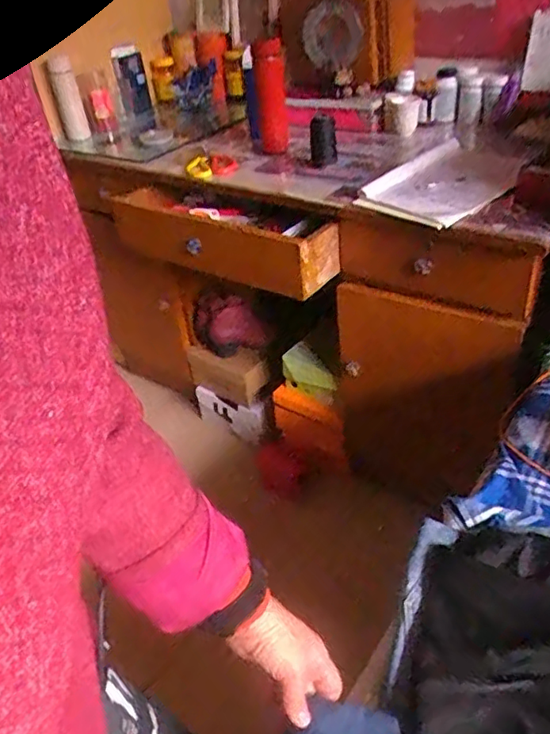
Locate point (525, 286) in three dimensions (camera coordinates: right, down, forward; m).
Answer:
(0.387, -0.124, 0.909)

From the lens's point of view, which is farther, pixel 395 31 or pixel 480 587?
pixel 395 31

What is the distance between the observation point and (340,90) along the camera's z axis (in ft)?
4.742

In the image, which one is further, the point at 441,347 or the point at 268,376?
the point at 268,376

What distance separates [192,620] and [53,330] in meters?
0.339

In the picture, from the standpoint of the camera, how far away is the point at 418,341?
3.744 ft

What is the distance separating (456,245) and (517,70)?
656mm

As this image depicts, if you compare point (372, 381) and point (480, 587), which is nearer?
point (480, 587)

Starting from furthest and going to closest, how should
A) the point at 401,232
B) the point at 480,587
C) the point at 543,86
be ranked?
the point at 543,86
the point at 401,232
the point at 480,587

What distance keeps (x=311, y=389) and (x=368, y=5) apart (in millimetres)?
922

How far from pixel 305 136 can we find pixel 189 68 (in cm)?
68.8

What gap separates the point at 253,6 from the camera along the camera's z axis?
1.609 meters

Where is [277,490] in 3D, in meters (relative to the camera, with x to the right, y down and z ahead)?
(0.007, 0.327, 1.558)

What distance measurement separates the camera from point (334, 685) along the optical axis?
522 mm

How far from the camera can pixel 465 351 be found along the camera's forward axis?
1.049m

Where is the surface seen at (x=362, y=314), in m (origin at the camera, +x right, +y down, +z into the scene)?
(0.181, -0.109, 1.217)

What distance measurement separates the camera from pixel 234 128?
67.15 inches

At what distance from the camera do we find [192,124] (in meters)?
1.761

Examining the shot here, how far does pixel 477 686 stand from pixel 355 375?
2.605 feet

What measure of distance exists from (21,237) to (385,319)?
1.040 m

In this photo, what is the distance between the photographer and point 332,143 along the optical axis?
3.985ft

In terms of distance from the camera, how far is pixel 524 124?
48.32 inches

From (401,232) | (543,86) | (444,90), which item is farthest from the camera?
(444,90)
